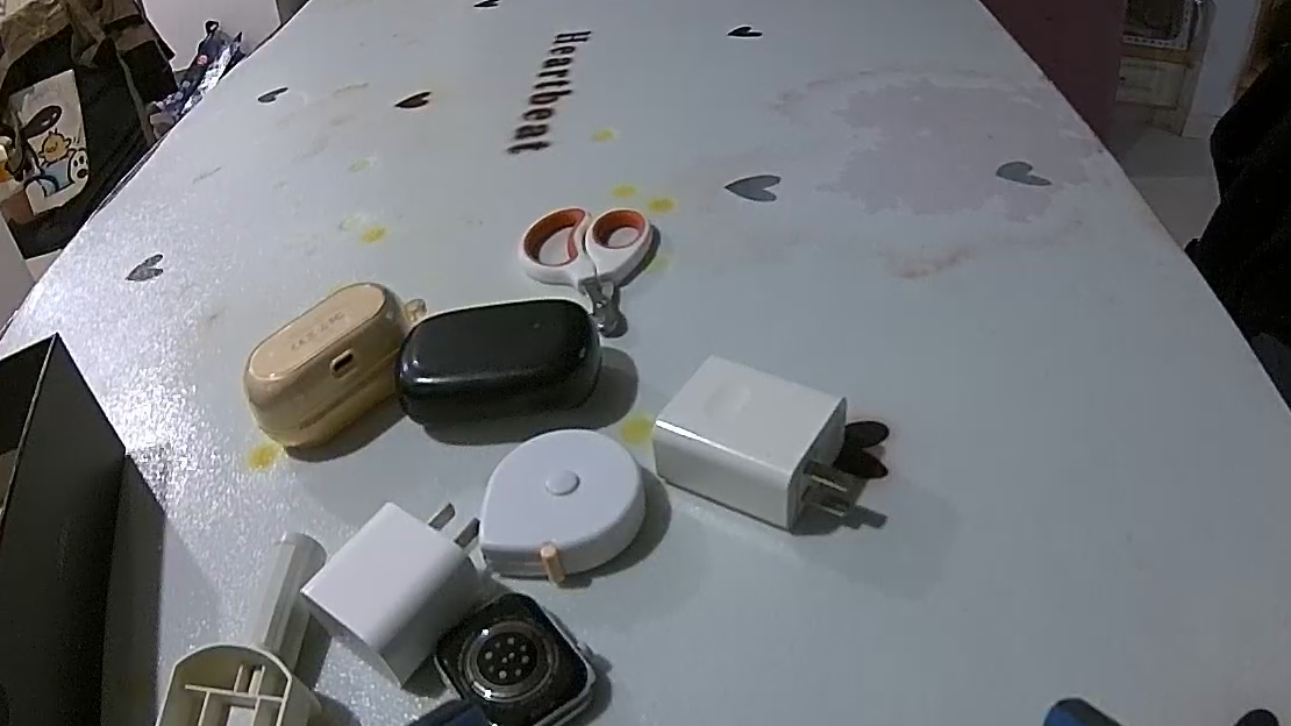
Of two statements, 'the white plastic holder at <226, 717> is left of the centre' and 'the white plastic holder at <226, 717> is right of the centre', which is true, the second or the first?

The first.

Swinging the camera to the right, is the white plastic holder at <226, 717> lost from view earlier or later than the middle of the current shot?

Earlier.

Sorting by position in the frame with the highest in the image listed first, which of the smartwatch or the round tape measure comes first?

The round tape measure.

